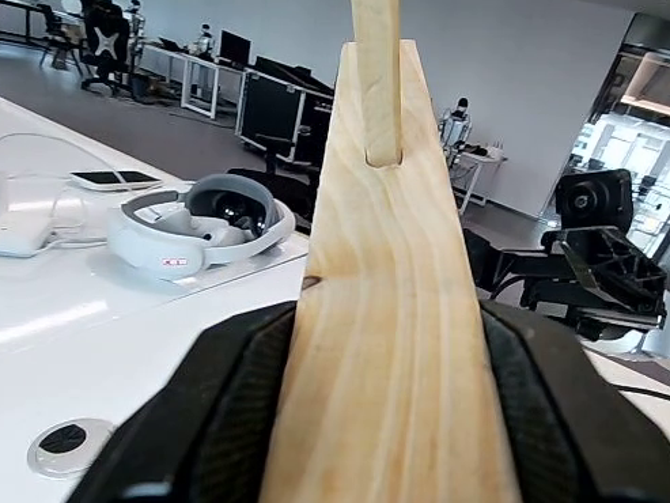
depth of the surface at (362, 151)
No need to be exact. 0.12 metres.
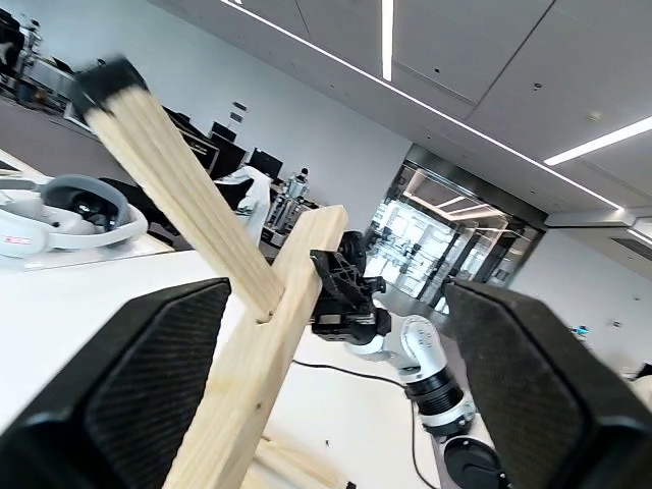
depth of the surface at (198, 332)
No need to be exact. 0.08 metres.
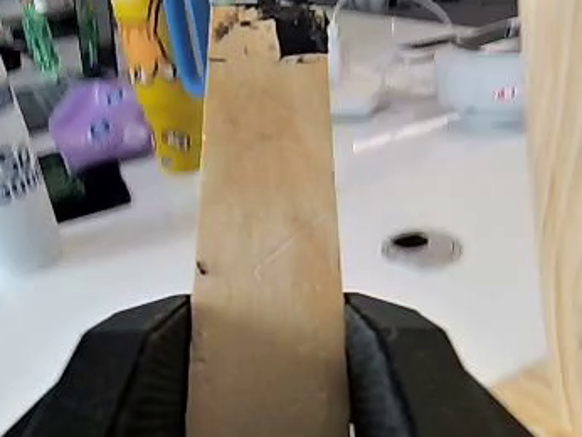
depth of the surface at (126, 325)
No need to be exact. 0.08 metres.
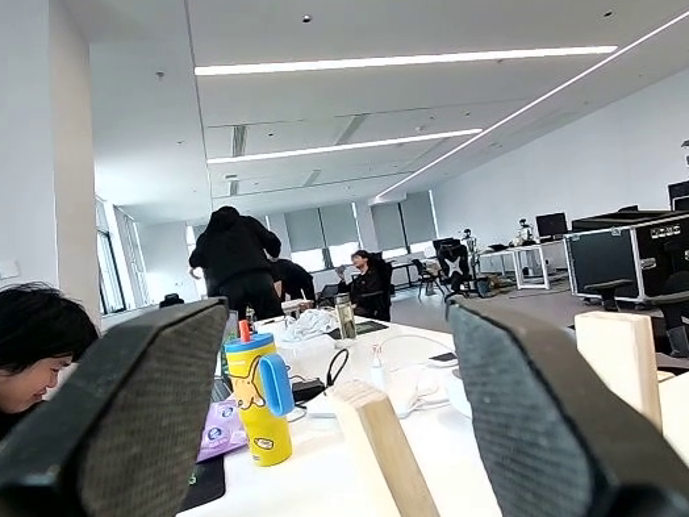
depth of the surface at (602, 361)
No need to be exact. 0.24 metres.
